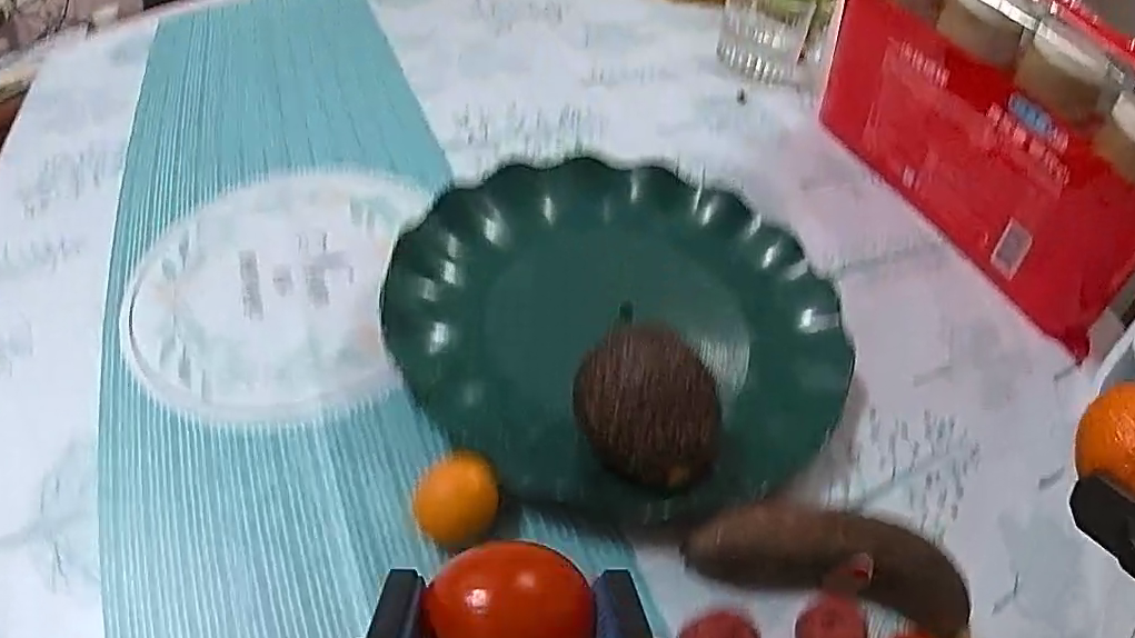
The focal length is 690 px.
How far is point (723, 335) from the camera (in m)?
0.348
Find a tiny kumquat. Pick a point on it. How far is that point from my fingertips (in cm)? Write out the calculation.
Where the fingertips would meet: pixel (497, 599), depth ≈ 13.1 cm
Tiny kumquat: pixel (458, 496), depth ≈ 26.7 cm
Ahead = object depth - fingertip depth = 26.7 - 13.1 = 13.6 cm
Right of the fingertips ≈ -1.5 cm
Down from the fingertips ≈ -0.5 cm
Distance = √(ahead² + right² + down²) = √(13.6² + (-1.5)² + (-0.5)²) = 13.7 cm
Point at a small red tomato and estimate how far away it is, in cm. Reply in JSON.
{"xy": [508, 629], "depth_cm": 10.6}
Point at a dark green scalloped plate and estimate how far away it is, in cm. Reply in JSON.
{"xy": [503, 324], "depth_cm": 34.6}
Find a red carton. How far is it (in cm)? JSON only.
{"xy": [1003, 157], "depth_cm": 33.9}
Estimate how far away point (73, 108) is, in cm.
49.7
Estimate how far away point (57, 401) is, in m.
0.315
